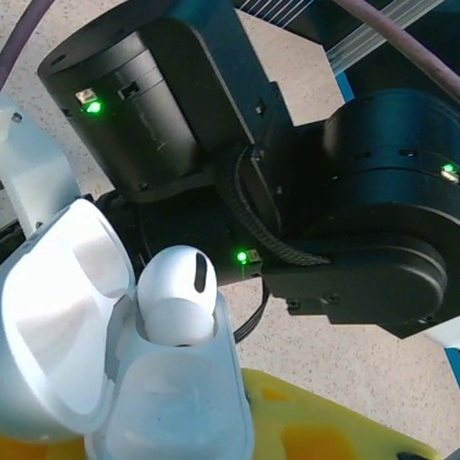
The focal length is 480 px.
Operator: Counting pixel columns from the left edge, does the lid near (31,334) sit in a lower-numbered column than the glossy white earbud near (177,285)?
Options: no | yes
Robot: yes
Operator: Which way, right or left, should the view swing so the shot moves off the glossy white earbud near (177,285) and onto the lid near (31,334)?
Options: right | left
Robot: left
